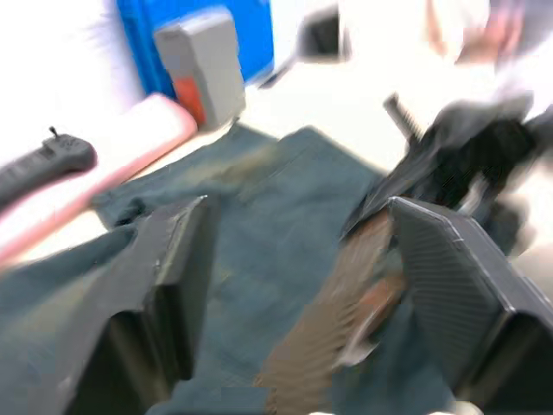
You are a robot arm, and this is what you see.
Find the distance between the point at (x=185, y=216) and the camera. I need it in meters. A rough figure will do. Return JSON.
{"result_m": 0.07}

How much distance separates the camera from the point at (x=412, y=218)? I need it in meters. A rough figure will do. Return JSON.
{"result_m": 0.08}

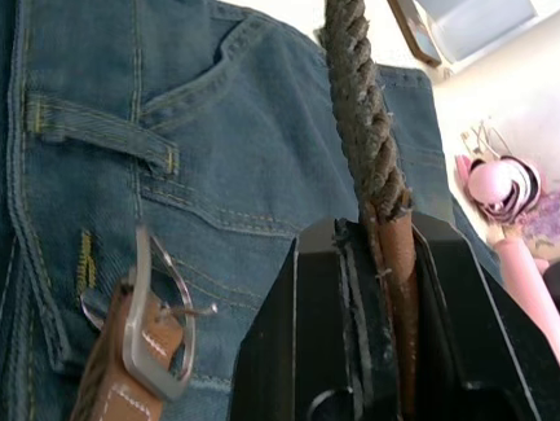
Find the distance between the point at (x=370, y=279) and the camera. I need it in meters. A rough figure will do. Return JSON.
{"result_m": 0.07}

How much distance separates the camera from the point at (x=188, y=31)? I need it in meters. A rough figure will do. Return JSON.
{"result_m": 0.27}

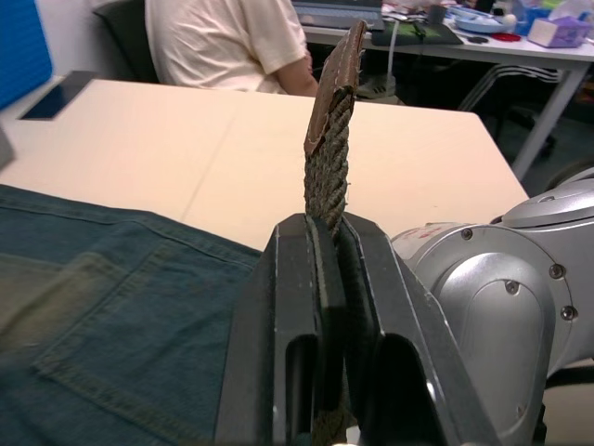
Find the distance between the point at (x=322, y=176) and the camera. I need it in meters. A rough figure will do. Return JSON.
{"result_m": 0.09}

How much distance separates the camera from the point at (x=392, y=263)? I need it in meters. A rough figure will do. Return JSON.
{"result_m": 0.07}

